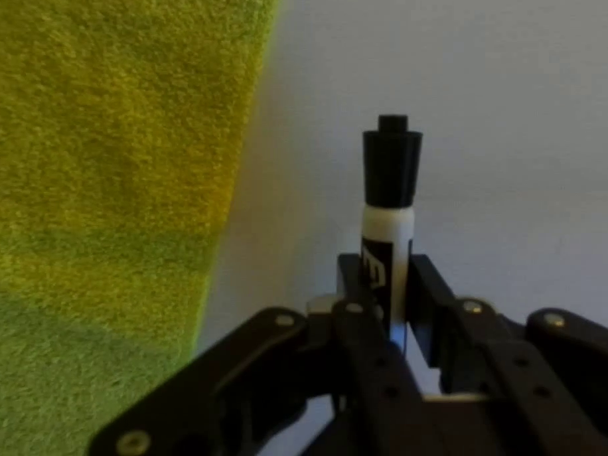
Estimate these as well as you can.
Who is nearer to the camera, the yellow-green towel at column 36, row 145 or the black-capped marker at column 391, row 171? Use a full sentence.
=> Of the black-capped marker at column 391, row 171 and the yellow-green towel at column 36, row 145, the one nearer the lens is the black-capped marker.
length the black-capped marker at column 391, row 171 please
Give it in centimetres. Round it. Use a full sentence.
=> Lengthwise, the black-capped marker at column 391, row 171 comes in at around 6 cm.
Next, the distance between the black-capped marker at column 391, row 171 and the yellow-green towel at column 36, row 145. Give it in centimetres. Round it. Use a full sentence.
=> The actual distance between the black-capped marker at column 391, row 171 and the yellow-green towel at column 36, row 145 is close to 13 cm.
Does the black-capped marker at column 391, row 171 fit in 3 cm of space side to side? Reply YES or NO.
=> YES.
